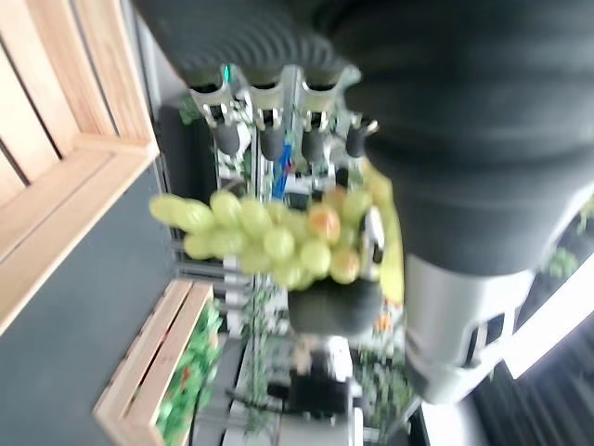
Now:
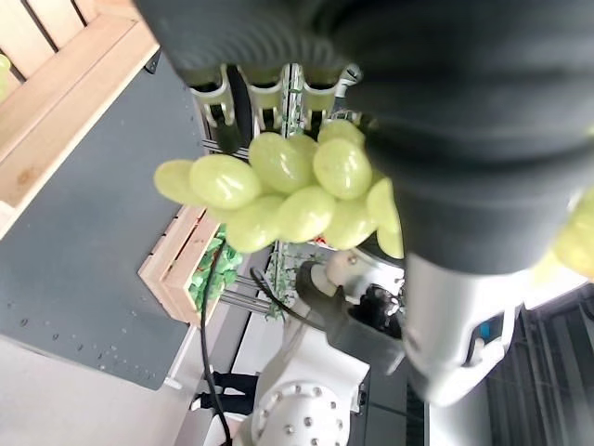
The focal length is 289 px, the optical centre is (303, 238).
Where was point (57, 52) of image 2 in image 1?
[28, 186]
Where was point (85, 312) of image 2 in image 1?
out of view
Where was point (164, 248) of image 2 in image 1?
[125, 374]
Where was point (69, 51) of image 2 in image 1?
[41, 185]
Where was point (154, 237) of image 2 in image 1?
[114, 361]
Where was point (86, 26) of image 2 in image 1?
[62, 160]
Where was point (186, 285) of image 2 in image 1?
[152, 420]
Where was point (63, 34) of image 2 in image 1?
[36, 168]
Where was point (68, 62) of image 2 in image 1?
[39, 196]
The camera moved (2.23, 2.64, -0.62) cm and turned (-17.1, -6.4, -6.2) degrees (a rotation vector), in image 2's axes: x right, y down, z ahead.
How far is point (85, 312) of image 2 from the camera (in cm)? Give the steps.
Match in image 1: out of view, so can't triangulate
Depth ≈ 49.3 cm
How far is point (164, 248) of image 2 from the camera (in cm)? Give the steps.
Match in image 1: (125, 374)
Lens distortion: small
Without the rotation = (125, 374) rotated by (17.1, 6.4, 6.2) degrees = (171, 259)
Disparity in y = 259 - 248 = 11 px
Pixels from centre = 259 - 238 = 21 px
Depth = (focal length × move down - pixels from centre × move ahead) / disparity = (289 × 2.64 - 21 × (-0.62)) / 11 = (762.96 - (-13.02)) / 11 = 775.98 / 11 = 70.5 cm
